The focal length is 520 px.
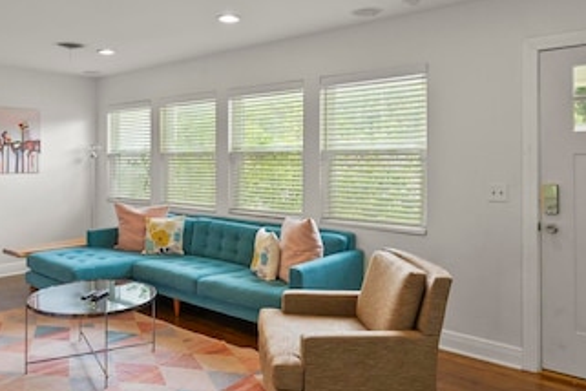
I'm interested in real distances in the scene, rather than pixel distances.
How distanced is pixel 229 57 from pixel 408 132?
202 cm

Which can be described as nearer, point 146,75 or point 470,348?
point 470,348

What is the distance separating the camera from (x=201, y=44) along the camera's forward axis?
15.7ft

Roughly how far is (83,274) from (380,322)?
2.63 meters

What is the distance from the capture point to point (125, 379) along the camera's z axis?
3202 mm

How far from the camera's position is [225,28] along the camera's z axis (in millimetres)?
4207

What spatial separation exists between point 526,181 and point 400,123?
3.21ft

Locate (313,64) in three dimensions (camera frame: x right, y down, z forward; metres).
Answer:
(0.15, -1.15, 4.55)

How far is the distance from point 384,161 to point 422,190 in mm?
383

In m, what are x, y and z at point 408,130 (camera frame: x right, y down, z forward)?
(0.85, -0.51, 4.12)

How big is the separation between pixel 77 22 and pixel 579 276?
389cm

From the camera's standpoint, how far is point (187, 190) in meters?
5.67

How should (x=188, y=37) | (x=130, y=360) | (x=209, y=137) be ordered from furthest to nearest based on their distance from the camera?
(x=209, y=137) → (x=188, y=37) → (x=130, y=360)

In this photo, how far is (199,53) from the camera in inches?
205

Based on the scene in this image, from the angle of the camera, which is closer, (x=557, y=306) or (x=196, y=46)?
(x=557, y=306)

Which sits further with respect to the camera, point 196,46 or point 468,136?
point 196,46

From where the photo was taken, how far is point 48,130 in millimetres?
6037

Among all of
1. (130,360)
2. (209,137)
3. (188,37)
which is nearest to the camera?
(130,360)

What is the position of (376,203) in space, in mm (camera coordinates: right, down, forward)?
(638, 48, 4314)

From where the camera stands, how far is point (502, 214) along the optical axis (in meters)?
3.73

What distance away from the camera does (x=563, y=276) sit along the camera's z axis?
356 centimetres

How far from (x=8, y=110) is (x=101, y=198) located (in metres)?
1.63

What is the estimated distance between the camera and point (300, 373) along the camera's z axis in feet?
8.32
